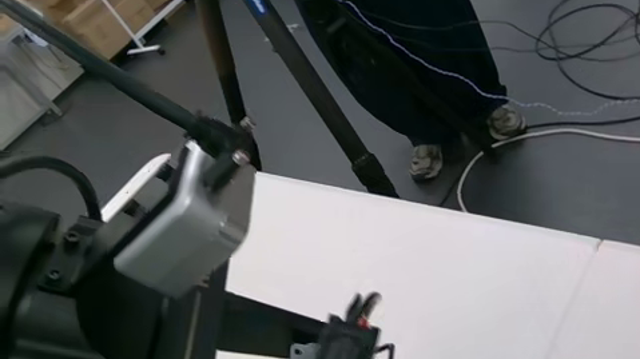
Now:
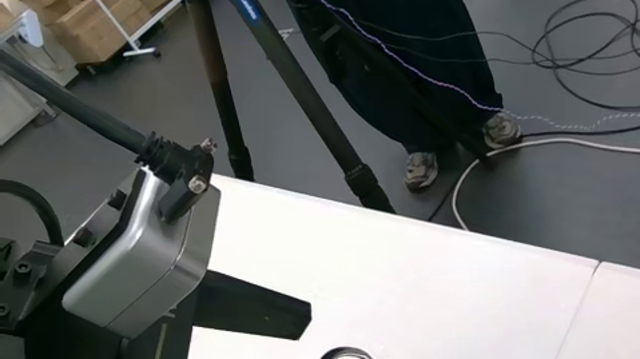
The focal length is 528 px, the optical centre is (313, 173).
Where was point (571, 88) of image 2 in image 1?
[575, 79]
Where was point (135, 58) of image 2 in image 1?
[140, 55]
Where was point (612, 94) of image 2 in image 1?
[616, 84]
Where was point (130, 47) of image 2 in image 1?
[134, 45]
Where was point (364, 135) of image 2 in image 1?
[369, 128]
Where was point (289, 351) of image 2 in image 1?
hidden
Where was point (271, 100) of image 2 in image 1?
[277, 95]
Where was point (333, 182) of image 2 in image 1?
[340, 171]
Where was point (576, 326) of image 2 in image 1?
[579, 300]
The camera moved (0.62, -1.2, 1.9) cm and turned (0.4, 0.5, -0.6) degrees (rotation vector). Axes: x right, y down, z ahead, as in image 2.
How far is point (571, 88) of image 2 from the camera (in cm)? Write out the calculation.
In image 1: (575, 79)
Lens distortion: small
Without the rotation = (575, 79) rotated by (-0.4, -0.5, 0.6) degrees = (570, 86)
Disparity in y = 86 - 88 = -2 px, too small to triangulate
Depth ≈ 176.6 cm
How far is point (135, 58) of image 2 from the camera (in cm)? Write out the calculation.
In image 1: (140, 55)
Lens distortion: small
Without the rotation = (140, 55) rotated by (-0.4, -0.5, 0.6) degrees = (136, 57)
Disparity in x = 136 - 135 = 1 px, too small to triangulate
Depth ≈ 459.5 cm
